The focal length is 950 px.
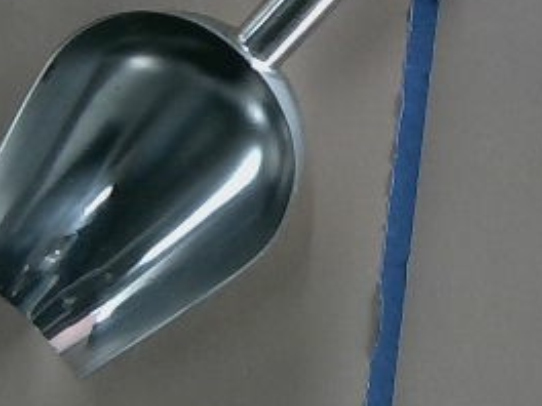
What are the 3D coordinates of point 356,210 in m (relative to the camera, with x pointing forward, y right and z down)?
(0.357, 0.032, 0.003)

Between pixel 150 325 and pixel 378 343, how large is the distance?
0.084 metres

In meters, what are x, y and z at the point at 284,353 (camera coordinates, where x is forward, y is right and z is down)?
(0.371, 0.006, 0.057)

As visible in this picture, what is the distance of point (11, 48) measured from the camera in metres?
0.373

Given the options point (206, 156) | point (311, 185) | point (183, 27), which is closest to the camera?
point (183, 27)

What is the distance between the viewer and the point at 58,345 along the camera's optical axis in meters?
0.375

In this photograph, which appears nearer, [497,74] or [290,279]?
[497,74]

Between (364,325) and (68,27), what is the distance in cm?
15.9

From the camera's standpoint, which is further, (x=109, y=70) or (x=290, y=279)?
(x=290, y=279)

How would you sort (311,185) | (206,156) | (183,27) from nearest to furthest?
(183,27) → (206,156) → (311,185)

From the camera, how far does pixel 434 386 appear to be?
36.1 centimetres

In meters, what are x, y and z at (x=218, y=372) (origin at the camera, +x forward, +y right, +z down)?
(0.377, -0.019, 0.064)

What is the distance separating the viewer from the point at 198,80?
32.8 cm

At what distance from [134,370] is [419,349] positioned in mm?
111

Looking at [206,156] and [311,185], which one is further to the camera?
[311,185]

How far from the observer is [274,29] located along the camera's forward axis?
304 millimetres

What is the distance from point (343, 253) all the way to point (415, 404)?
2.51 inches

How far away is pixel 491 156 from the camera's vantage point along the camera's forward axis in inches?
13.51

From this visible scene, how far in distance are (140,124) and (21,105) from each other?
0.064 metres

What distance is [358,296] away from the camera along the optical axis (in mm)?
362

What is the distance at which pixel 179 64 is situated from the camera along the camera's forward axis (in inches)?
12.89

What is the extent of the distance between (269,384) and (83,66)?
0.139 meters

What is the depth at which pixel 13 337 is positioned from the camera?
1.286 ft
